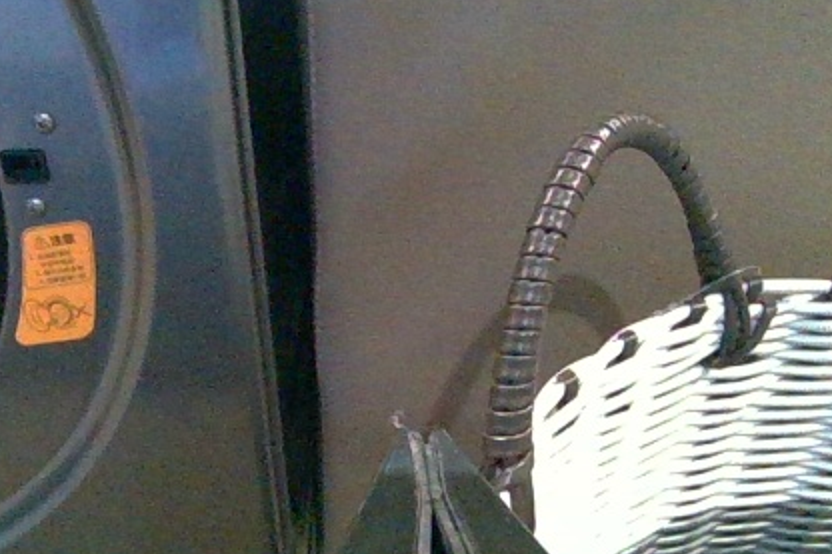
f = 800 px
Relative to where the gripper currently aims, the white-grey woven basket seen at [775, 463] lies 187 mm to the right and 180 mm down.
Along the tool axis, the white-grey woven basket seen at [775, 463] sits beyond the tool tip by 186 mm.
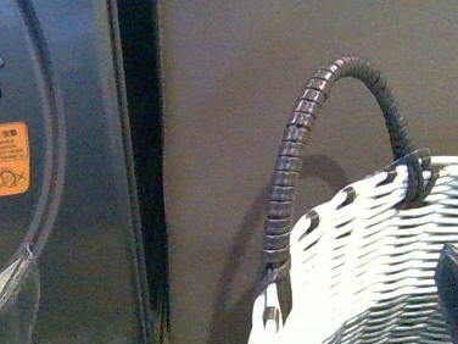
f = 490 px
Relative to where the gripper currently aims, the woven white basket seen at [405, 268] lies 151 mm to the right and 180 mm down.
Along the tool axis, the woven white basket seen at [405, 268] sits beyond the tool tip by 187 mm.
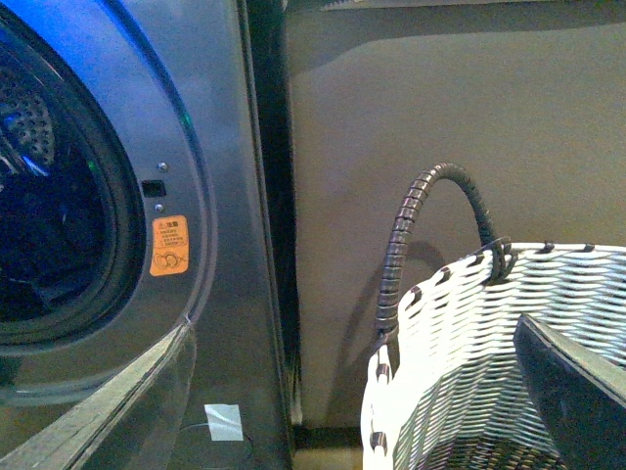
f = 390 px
Relative to where the gripper currently aims, the white woven basket seen at [460, 353] lies 125 mm to the right and 197 mm down.
Along the tool axis, the white woven basket seen at [460, 353] sits beyond the tool tip by 178 mm.
